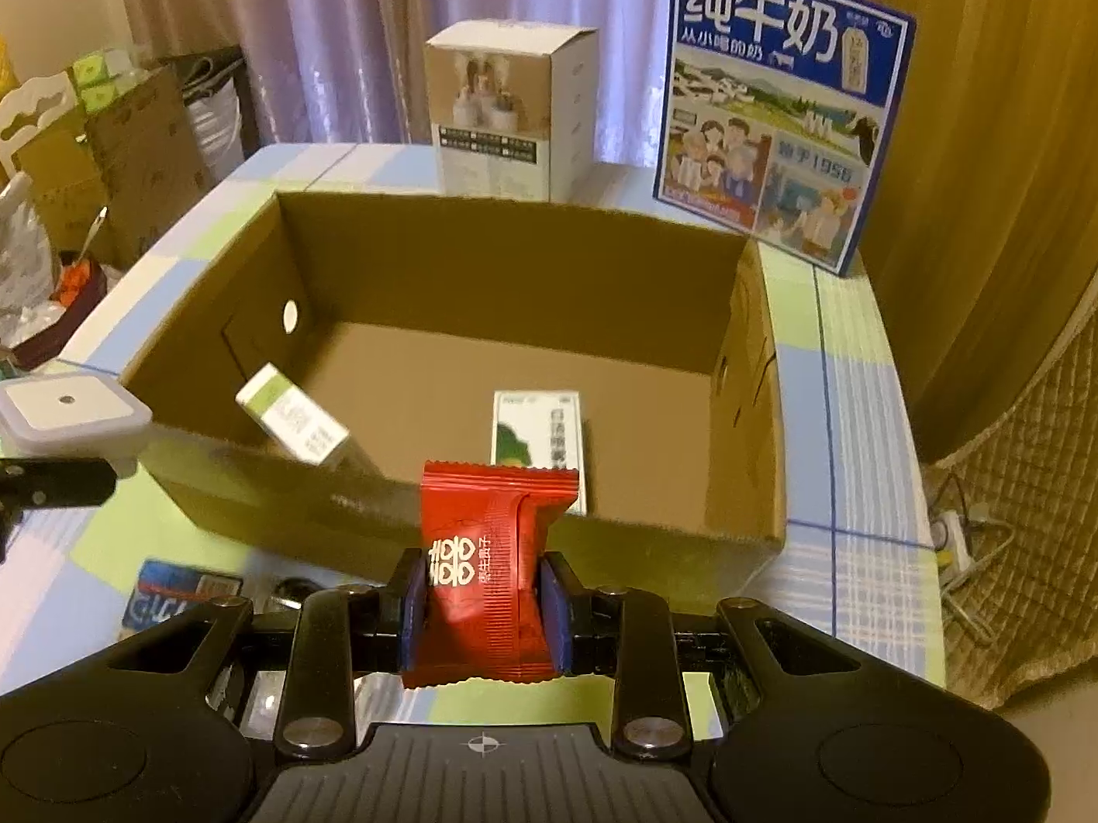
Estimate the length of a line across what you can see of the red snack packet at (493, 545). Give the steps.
Actual size ≈ 4.7 cm
Edge pixels: (482, 676), (501, 467)
Apparent size = sqrt((501 - 482)^2 + (676 - 467)^2) = 210 px
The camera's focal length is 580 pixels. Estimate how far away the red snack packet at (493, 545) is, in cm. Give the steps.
Depth = focal length * actual size / apparent size = 580 * 4.7 / 210 = 13.0 cm
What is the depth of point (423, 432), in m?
0.37
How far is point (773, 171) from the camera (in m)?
0.44
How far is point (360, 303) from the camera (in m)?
0.42
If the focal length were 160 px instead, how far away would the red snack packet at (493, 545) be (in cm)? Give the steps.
Depth = focal length * actual size / apparent size = 160 * 4.7 / 210 = 3.6 cm
